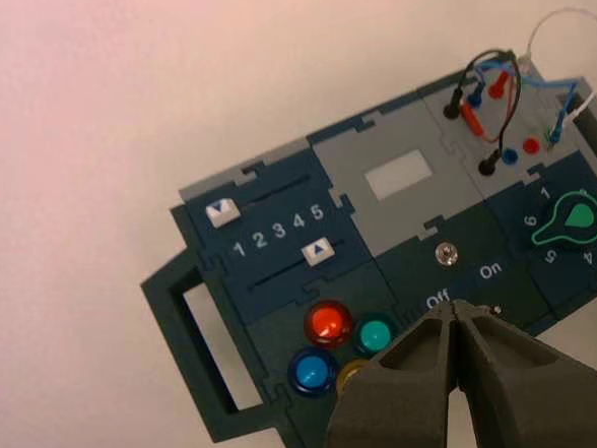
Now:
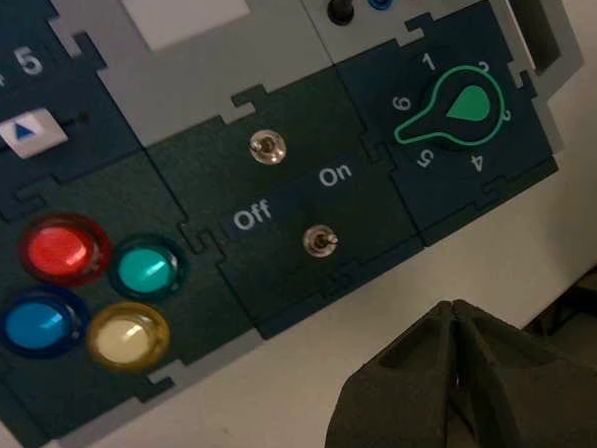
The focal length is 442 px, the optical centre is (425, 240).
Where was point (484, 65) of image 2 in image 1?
[584, 191]
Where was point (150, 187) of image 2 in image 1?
[377, 282]
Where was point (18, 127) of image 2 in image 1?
[316, 247]
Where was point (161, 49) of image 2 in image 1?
[384, 199]
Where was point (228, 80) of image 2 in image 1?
[421, 214]
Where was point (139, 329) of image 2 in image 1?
hidden
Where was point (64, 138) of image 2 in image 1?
[333, 254]
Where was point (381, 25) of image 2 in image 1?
[512, 173]
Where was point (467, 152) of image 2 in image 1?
[580, 251]
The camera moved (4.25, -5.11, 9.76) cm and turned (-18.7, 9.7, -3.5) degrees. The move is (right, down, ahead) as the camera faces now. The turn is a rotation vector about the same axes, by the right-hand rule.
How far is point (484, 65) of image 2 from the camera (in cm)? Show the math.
In image 1: (584, 191)
Lens distortion: small
With the camera's turn undone = (584, 191) rotated by (18.7, -9.7, 3.5) degrees = (521, 48)
Shift in x = 521 - 484 = 37 px
Pixels from centre = 521 - 425 = 96 px
Depth = (focal length * move right - pixels from centre * move ahead) / shift = (442 * 4.25 - 96 * 9.76) / 37 = (1878.5 - 936.96) / 37 = 941.54 / 37 = 25.4 cm
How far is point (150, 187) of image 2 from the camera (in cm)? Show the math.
In image 1: (377, 282)
Lens distortion: small
With the camera's turn undone = (377, 282) rotated by (18.7, -9.7, 3.5) degrees = (298, 129)
Shift in x = 298 - 150 = 148 px
Pixels from centre = 298 - 425 = -127 px
Depth = (focal length * move right - pixels from centre * move ahead) / shift = (442 * 4.25 - (-127) * 9.76) / 148 = (1878.5 - (-1239.52)) / 148 = 3118.02 / 148 = 21.1 cm
